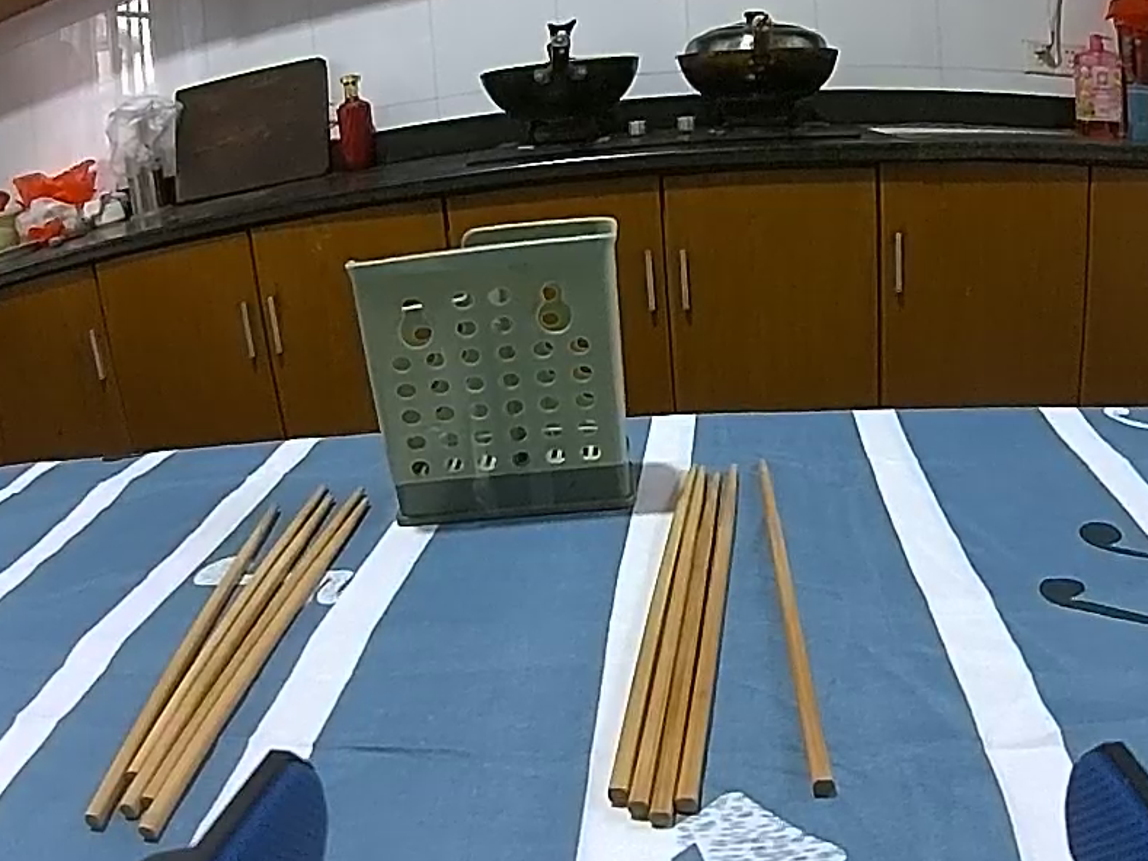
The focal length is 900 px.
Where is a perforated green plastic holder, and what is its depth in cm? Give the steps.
Position in the image: (498, 339)
Edge pixels: (371, 383), (621, 360)
Size in pixels = √((621 − 371)² + (383 − 360)²) = 251 px
True size ≈ 12.9 cm
Depth = focal length × true size / size in pixels = 900 × 12.9 / 251 = 46.3 cm
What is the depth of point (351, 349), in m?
1.56
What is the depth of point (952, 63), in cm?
190.6
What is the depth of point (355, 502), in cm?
48.9
